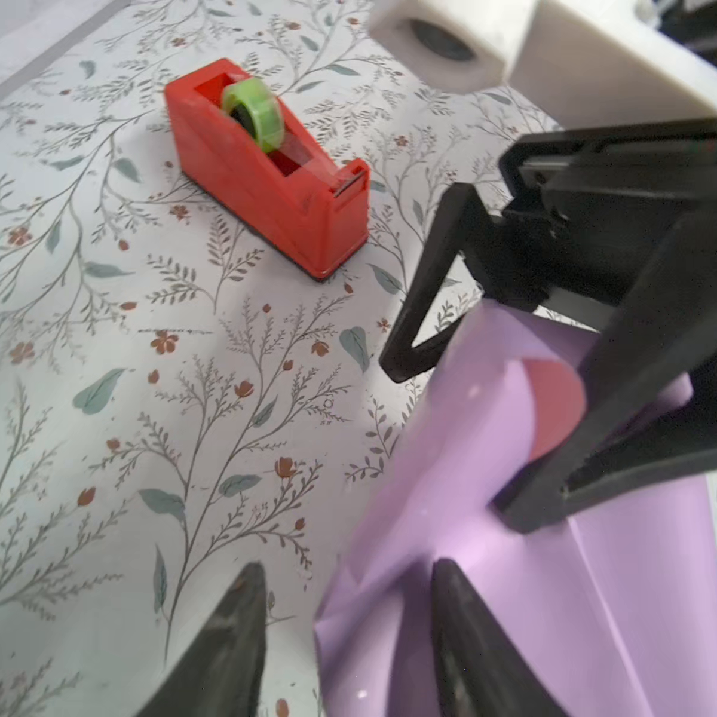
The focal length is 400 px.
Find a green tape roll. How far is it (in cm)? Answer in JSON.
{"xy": [251, 106], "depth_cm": 26.1}
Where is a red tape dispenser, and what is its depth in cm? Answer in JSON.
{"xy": [267, 170], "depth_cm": 26.1}
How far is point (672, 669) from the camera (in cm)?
10.6
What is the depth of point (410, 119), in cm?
38.9
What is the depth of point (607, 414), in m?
0.091
